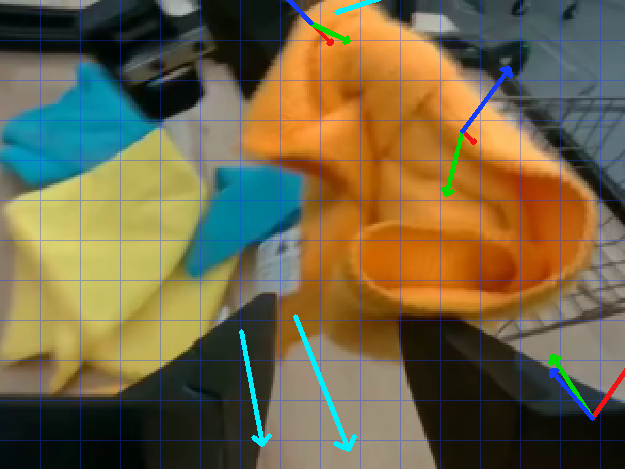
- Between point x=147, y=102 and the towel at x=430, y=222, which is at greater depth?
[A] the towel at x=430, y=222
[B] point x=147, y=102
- B
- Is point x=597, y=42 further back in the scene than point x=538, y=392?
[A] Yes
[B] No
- A
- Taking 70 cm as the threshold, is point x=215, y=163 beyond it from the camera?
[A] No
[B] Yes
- A
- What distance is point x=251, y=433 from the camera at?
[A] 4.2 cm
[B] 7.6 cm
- B
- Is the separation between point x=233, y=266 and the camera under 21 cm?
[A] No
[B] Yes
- A
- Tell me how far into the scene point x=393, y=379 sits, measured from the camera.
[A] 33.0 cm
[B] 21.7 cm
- A
